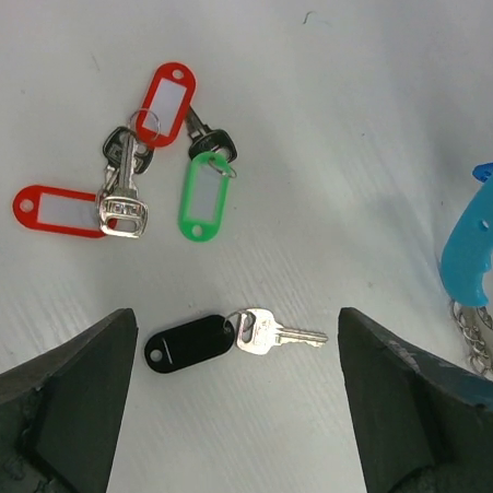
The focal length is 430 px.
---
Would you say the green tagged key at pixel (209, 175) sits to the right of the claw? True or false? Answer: False.
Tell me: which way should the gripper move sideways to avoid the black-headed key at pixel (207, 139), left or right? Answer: Right.
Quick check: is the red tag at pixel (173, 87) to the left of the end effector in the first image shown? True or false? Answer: True.
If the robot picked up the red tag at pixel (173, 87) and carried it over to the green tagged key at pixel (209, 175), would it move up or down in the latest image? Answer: Down.
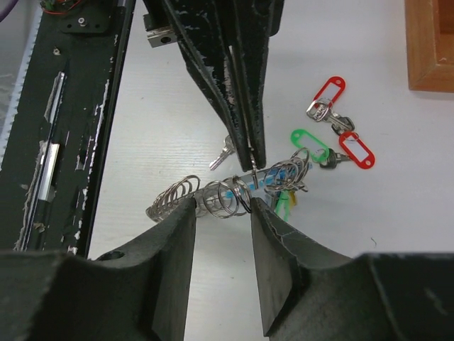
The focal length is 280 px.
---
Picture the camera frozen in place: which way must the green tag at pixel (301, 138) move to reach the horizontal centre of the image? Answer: Left.
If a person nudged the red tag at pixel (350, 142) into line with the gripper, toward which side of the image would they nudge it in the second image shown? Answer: Left.
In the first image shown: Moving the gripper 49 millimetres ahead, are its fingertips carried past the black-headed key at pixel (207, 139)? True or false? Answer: False.
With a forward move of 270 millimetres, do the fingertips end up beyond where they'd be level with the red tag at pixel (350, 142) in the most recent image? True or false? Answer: True.
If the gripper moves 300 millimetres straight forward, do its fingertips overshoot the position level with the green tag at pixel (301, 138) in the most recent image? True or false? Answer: True.
